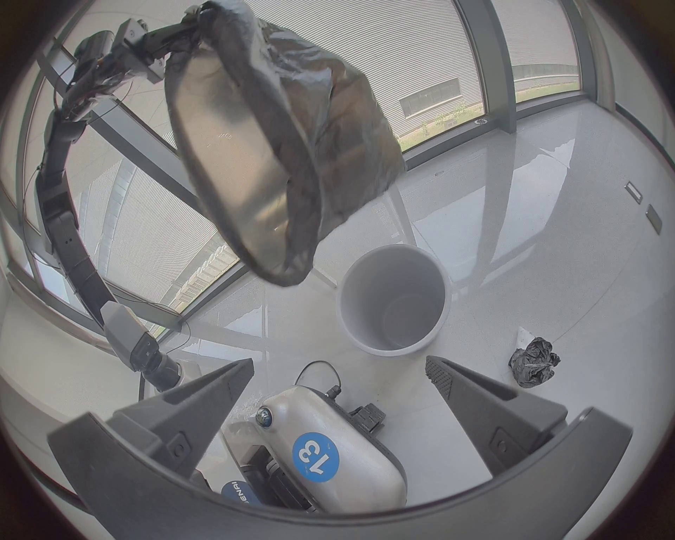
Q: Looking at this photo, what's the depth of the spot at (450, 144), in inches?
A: The spot at (450, 144) sits about 27.9 in away.
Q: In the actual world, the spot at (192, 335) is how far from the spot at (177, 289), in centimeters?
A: ~40.7 cm
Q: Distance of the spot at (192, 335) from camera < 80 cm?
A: no
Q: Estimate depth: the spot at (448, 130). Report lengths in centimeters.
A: Maybe 71.8 cm.
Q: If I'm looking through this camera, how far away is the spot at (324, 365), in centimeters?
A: I'd say 58.5 cm.
